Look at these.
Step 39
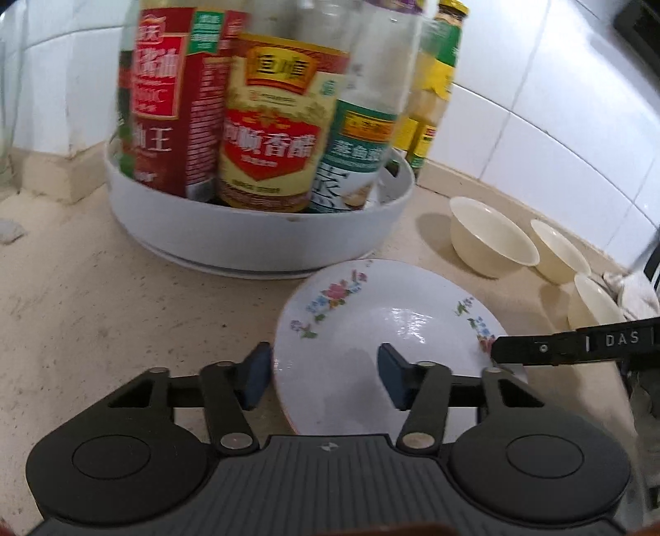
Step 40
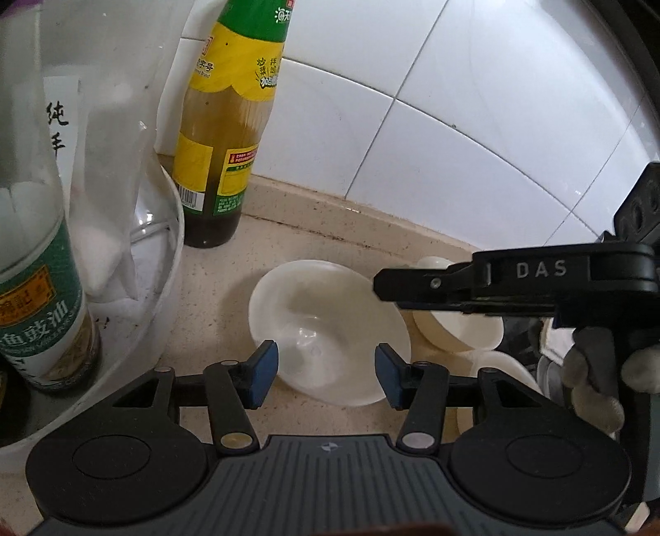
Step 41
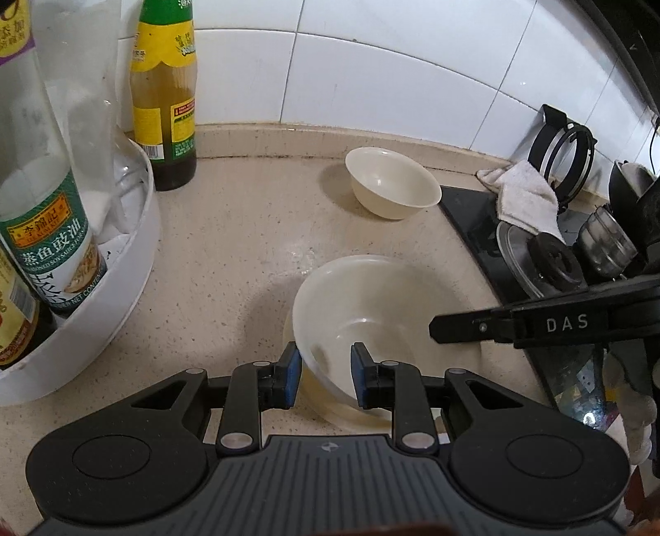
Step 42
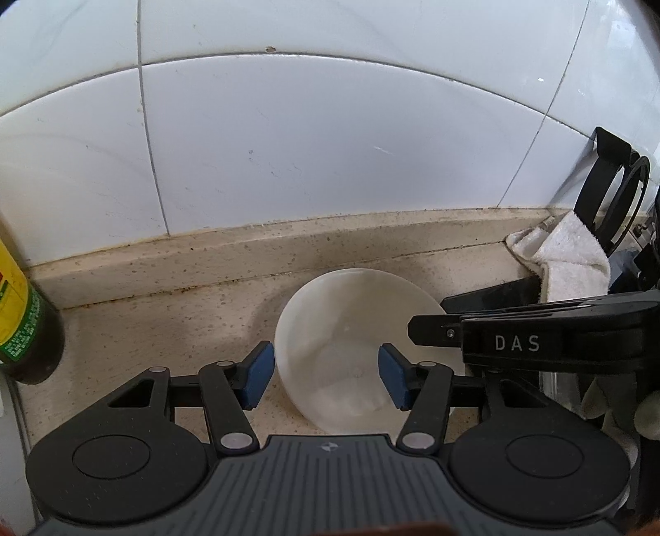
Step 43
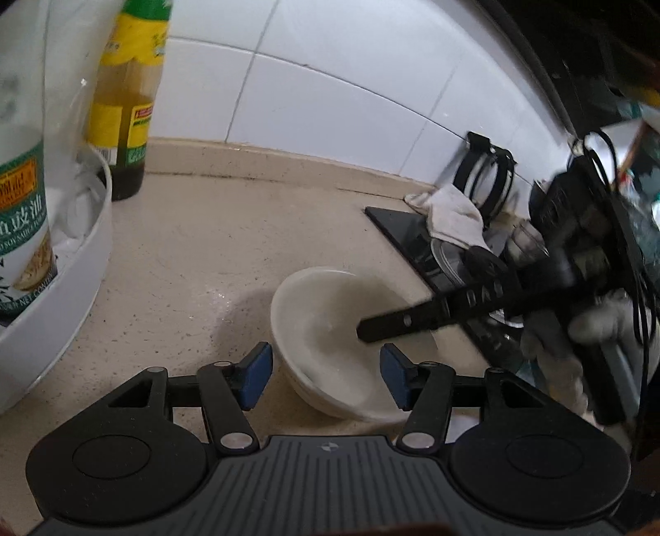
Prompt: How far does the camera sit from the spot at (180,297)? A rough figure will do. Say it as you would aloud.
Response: twenty-two centimetres

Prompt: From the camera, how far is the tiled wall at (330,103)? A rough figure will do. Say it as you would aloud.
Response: thirty-eight centimetres

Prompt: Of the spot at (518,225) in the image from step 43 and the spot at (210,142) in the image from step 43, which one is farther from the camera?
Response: the spot at (518,225) in the image from step 43

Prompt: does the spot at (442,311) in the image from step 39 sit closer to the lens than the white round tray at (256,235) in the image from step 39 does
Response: nope

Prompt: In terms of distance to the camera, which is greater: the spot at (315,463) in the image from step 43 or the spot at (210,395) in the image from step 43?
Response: the spot at (210,395) in the image from step 43

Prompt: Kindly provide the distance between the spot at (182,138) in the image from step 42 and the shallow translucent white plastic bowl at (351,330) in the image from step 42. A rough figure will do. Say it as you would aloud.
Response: seventeen centimetres

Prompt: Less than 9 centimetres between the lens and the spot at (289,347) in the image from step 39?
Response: nope

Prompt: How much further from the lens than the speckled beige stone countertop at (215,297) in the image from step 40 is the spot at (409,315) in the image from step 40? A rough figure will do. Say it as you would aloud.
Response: seven centimetres

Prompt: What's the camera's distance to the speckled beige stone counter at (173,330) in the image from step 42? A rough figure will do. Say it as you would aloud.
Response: twenty centimetres

